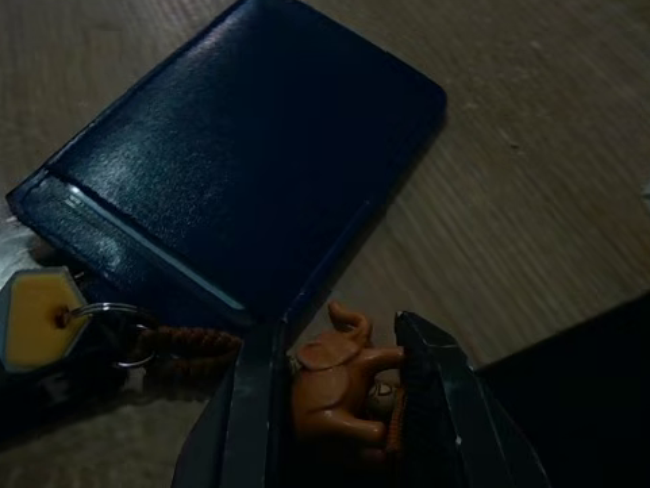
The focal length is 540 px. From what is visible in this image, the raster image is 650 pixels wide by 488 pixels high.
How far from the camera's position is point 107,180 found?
13.5cm

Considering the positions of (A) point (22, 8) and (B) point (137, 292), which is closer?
(B) point (137, 292)

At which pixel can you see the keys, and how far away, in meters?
[31, 316], 0.114 meters

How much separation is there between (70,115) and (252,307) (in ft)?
0.281

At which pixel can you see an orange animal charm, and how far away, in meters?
(341, 383), 0.092 meters

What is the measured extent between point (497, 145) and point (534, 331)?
0.061m

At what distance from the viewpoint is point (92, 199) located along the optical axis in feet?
0.434

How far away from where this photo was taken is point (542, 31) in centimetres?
20.0

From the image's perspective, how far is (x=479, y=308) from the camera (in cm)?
13.8

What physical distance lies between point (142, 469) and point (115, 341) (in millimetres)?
28

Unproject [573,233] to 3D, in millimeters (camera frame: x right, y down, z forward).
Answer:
(69, -3, 153)

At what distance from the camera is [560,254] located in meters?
0.149

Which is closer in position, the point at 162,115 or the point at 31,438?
the point at 31,438

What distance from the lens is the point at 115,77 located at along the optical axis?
0.168 meters

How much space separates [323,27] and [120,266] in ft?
0.339

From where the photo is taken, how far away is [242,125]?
15.1cm

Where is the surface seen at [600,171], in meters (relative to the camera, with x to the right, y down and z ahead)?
(0.082, -0.022, 0.166)

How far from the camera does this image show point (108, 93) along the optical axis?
0.537 ft
